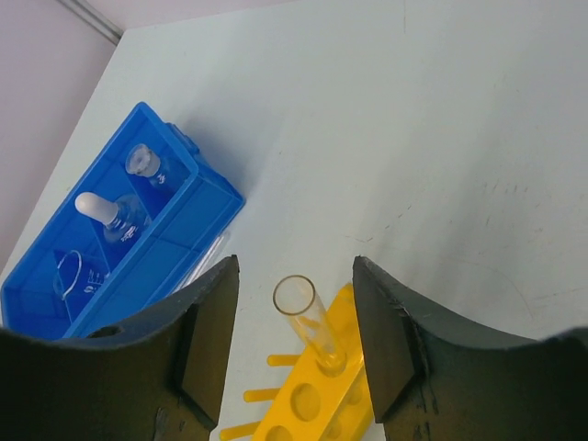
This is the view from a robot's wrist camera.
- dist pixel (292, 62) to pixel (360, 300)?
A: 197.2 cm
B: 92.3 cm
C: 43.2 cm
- C
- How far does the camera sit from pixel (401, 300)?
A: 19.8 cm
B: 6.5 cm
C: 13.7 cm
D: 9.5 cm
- D
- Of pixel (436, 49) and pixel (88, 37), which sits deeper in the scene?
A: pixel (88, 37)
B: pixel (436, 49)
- A
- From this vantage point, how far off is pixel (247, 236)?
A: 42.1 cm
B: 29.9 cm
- A
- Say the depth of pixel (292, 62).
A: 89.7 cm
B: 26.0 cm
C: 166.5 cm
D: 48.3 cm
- D
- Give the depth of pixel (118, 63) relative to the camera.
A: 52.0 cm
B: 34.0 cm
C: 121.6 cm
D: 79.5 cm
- D
